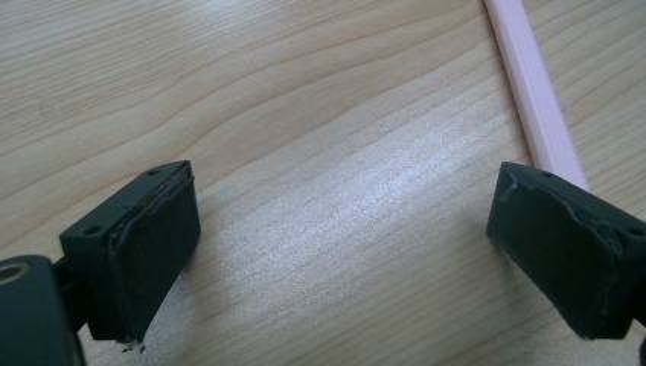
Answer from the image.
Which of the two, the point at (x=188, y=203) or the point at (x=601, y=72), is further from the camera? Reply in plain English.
The point at (x=601, y=72) is further.
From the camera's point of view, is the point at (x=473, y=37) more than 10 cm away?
yes
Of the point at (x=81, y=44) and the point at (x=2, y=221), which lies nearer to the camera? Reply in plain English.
Looks like the point at (x=2, y=221).
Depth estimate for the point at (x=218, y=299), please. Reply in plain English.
Depth: 9.3 cm.
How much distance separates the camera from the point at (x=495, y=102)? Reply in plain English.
The depth is 12.1 cm.
